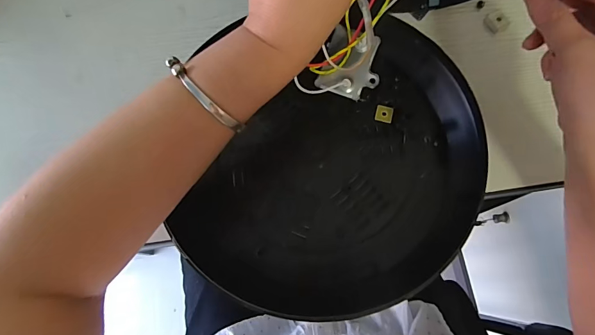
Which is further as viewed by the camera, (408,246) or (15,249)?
(408,246)

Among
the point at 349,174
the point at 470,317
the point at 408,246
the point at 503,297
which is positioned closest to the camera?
the point at 408,246

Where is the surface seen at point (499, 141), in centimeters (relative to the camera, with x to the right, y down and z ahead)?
(18.1, -2.3, 32.6)

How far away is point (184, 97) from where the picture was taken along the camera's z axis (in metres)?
0.205

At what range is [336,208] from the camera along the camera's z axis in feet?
0.983

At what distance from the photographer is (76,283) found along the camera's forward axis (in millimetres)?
198

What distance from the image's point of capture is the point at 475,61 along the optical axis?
0.349m

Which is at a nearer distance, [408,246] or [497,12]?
[408,246]

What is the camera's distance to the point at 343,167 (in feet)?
1.024

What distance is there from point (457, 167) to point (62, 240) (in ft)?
0.891

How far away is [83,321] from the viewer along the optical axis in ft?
0.673

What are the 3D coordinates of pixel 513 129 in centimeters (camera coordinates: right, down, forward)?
(19.4, -3.4, 32.5)

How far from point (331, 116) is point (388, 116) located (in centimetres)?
5.1

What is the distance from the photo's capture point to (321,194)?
30.5 centimetres

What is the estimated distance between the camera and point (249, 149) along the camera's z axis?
1.040 feet

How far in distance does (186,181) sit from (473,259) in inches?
33.66

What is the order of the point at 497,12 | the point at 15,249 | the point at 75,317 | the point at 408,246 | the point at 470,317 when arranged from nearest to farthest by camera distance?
the point at 15,249
the point at 75,317
the point at 408,246
the point at 497,12
the point at 470,317

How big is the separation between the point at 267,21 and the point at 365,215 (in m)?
0.168

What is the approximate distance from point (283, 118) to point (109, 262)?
18.0 cm

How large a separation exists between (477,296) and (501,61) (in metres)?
0.722

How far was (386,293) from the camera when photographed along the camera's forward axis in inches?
10.81

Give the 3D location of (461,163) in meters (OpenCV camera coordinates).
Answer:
(0.131, -0.003, 0.290)
